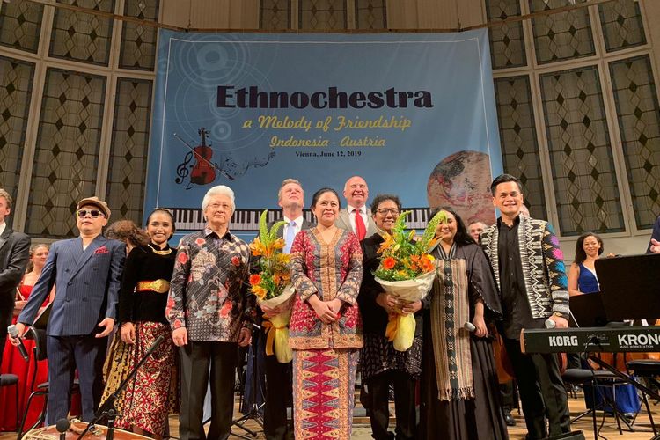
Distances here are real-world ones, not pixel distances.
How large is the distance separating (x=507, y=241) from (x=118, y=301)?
7.35 feet

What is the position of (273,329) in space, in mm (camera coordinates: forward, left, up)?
(2697, 304, -587)

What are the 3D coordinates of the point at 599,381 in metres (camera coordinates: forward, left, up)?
(3.47, -1.86, -1.11)

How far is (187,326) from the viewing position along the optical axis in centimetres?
257

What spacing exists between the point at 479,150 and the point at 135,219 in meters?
5.34

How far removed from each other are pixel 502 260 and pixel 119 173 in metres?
6.84

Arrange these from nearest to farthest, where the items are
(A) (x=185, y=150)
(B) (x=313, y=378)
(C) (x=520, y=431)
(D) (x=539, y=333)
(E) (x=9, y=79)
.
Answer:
(D) (x=539, y=333)
(B) (x=313, y=378)
(C) (x=520, y=431)
(A) (x=185, y=150)
(E) (x=9, y=79)

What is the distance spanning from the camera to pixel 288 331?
265 cm

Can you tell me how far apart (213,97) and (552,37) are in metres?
5.92

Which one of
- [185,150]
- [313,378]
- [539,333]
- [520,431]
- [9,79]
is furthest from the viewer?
[9,79]

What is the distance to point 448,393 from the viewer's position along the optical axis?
251 cm

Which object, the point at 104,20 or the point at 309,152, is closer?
the point at 309,152

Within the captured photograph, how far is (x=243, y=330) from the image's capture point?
267 centimetres

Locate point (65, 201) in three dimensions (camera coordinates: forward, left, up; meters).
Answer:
(7.80, 4.10, 0.28)

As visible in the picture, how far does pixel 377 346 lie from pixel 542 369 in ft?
2.75

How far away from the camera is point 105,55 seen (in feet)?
27.2

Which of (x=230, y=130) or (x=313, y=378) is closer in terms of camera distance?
(x=313, y=378)

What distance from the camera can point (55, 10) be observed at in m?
8.22

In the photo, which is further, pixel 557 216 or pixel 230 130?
pixel 557 216

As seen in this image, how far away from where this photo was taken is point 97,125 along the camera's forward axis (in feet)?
26.6

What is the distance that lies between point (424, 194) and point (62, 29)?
6592mm

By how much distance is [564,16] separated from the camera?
334 inches

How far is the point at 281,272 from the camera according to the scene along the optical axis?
2584mm
